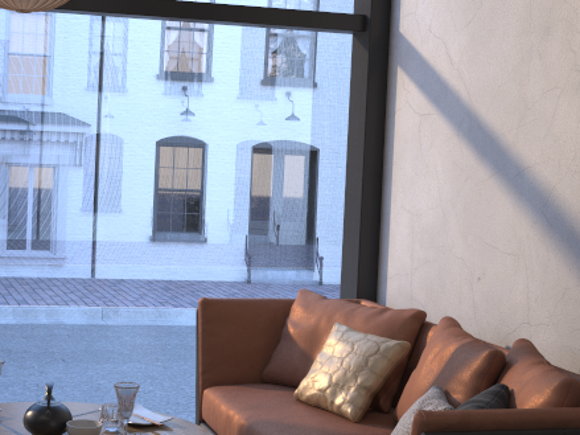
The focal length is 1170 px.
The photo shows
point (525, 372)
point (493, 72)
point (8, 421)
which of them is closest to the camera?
point (525, 372)

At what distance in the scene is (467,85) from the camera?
471 cm

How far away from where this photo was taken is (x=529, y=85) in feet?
14.0

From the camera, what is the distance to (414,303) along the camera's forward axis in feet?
16.8

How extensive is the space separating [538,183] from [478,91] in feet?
1.86

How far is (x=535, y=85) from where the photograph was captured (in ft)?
13.9

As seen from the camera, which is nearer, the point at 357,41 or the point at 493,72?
the point at 493,72

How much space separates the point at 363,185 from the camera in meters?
5.41

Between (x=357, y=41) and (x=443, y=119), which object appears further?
(x=357, y=41)

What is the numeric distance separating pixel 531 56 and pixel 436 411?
1636 millimetres

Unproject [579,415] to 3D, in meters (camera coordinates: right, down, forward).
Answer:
(0.78, 0.53, 3.26)

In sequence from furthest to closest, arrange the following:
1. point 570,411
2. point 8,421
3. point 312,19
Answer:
point 312,19
point 8,421
point 570,411

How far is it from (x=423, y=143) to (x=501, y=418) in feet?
6.75

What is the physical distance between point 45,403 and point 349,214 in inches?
83.5

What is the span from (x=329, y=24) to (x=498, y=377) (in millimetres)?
2121

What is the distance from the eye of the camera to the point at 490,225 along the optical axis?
4.51 m

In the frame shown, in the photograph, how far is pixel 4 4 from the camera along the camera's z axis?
3895 millimetres

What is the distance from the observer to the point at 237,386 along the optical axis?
497cm

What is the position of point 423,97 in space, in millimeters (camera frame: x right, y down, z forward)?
(570, -517, 5067)

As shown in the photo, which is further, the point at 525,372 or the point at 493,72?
the point at 493,72

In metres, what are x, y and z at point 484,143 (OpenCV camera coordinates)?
(0.74, -0.29, 4.57)

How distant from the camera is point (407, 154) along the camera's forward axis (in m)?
5.20

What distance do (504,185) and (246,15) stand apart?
1.48 metres
